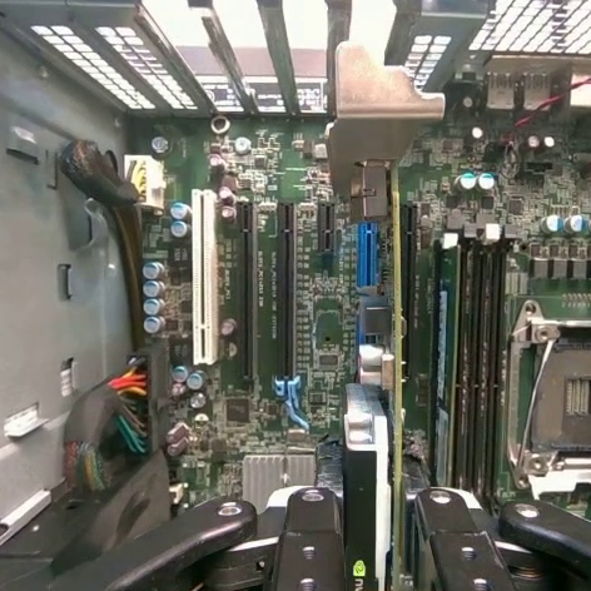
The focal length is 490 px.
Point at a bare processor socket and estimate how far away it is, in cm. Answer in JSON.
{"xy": [576, 396], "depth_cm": 26.2}
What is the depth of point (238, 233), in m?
0.247
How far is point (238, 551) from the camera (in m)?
0.092
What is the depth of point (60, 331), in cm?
19.1
